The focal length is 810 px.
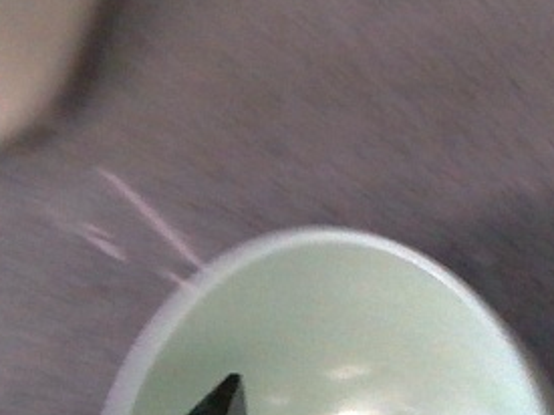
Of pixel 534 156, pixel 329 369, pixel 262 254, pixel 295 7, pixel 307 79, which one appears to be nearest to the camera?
pixel 262 254

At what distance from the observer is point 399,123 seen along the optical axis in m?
0.338

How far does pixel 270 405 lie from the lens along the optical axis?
10.41 inches

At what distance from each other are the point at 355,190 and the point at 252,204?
4.8 cm

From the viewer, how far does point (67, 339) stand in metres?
0.364

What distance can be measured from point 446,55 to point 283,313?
15.8 centimetres

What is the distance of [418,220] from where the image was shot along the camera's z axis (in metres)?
0.310

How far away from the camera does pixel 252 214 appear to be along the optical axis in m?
0.352

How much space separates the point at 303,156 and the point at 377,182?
0.135 feet

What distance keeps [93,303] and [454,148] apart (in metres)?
0.172

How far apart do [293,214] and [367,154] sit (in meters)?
0.041

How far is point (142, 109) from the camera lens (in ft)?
1.359

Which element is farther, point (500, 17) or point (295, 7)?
point (295, 7)

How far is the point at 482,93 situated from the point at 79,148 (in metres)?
0.206

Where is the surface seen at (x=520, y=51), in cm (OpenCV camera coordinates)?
(10.2, -6.6, 32.7)

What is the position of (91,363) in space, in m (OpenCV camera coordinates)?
(-0.077, 0.066, 0.351)

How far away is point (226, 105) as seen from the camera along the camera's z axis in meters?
0.389

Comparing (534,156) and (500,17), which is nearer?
(534,156)

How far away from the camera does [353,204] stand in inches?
12.96

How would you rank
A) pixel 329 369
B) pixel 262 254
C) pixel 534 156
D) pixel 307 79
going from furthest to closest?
pixel 307 79 → pixel 534 156 → pixel 329 369 → pixel 262 254

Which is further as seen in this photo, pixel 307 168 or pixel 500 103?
pixel 307 168

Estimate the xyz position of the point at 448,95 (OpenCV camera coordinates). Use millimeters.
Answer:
(73, -47, 333)

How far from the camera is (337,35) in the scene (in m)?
0.380
